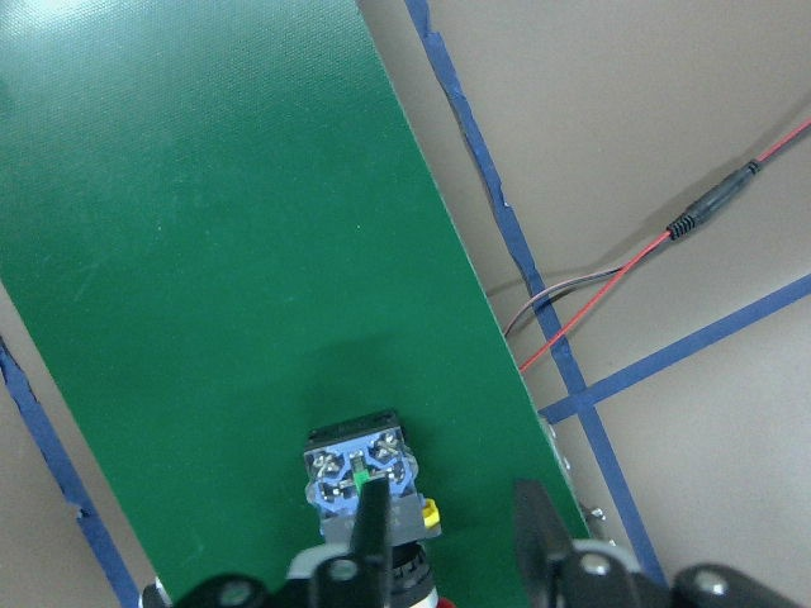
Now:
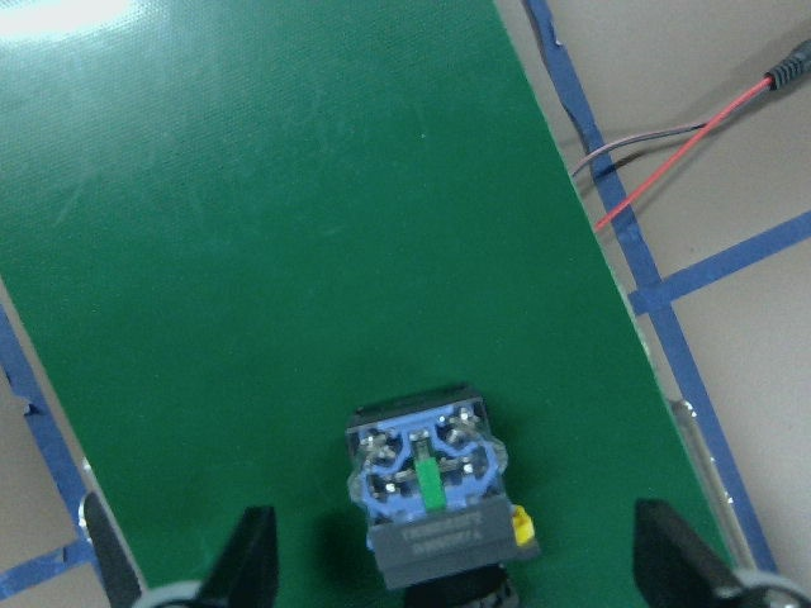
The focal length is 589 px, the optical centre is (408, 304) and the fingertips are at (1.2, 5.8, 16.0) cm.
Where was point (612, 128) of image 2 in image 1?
[549, 271]
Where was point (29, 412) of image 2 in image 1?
[81, 517]
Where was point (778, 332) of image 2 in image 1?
[678, 422]
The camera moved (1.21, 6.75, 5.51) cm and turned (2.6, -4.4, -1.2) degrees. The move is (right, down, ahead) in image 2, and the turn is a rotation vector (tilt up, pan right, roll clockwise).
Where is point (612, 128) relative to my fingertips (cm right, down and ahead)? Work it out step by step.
Same point in image 1: (549, 271)
Lens distortion: small
With the camera's turn undone = (549, 271) rotated by (-2.6, 4.4, 1.2) degrees = (598, 301)
Shift in y = 301 − 128 = 173 px
Pixels from centre = 301 − 304 = -3 px
Depth = (focal length × move down − pixels from centre × move ahead) ÷ shift = (589 × 6.75 − (-3) × 5.51) ÷ 173 = (3975.75 − (-16.53)) ÷ 173 = 3992.28 ÷ 173 = 23.1 cm
Right of the camera = (x − centre x) × depth ÷ focal length = (612 − 408) × 23.1 ÷ 589 = 8.0 cm
Down from the camera = (y − centre y) × depth ÷ focal length = (128 − 304) × 23.1 ÷ 589 = -6.9 cm
From the fingertips = (right, down, depth) − fingertips = (8.0, -6.9, 23.1) − (1.2, 5.8, 16.0) = (6.8, -12.7, 7.1) cm
If I closed now, would that point be between the fingertips? no
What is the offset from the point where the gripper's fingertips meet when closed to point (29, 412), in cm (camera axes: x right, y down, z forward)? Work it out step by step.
Same point in image 1: (81, 517)
Lens distortion: small
With the camera's turn undone = (81, 517) rotated by (-2.6, 4.4, 1.2) degrees = (128, 532)
Shift in y = 532 − 412 = 120 px
Pixels from centre = 532 − 304 = 228 px
Depth = (focal length × move down − pixels from centre × move ahead) ÷ shift = (589 × 6.75 − 228 × 5.51) ÷ 120 = (3975.75 − 1256.28) ÷ 120 = 2719.47 ÷ 120 = 22.7 cm
Right of the camera = (x − centre x) × depth ÷ focal length = (29 − 408) × 22.7 ÷ 589 = -14.6 cm
Down from the camera = (y − centre y) × depth ÷ focal length = (412 − 304) × 22.7 ÷ 589 = 4.2 cm
From the fingertips = (right, down, depth) − fingertips = (-14.6, 4.2, 22.7) − (1.2, 5.8, 16.0) = (-15.8, -1.6, 6.7) cm
If I closed now, would that point be between the fingertips? no
